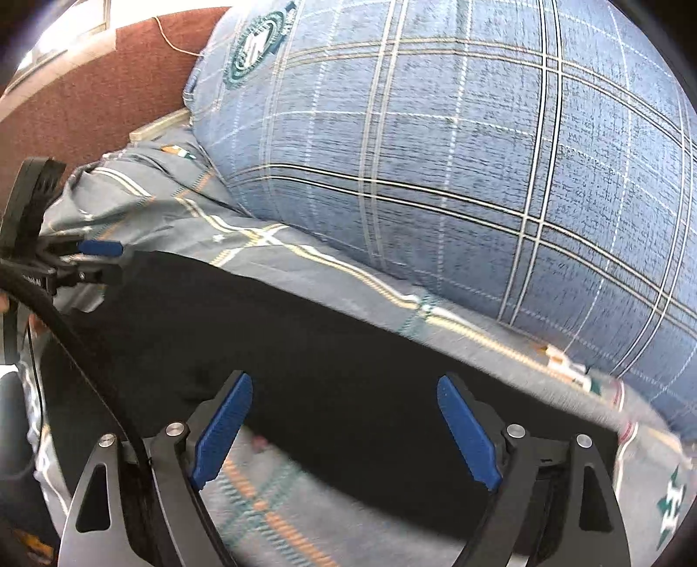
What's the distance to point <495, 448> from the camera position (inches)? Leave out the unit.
2.4

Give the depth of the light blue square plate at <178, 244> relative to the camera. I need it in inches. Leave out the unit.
light blue square plate not found

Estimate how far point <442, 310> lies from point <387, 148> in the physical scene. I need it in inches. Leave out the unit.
6.1

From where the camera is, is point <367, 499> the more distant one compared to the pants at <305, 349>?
no

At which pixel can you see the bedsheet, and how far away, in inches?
<270, 524>, 4.0 inches

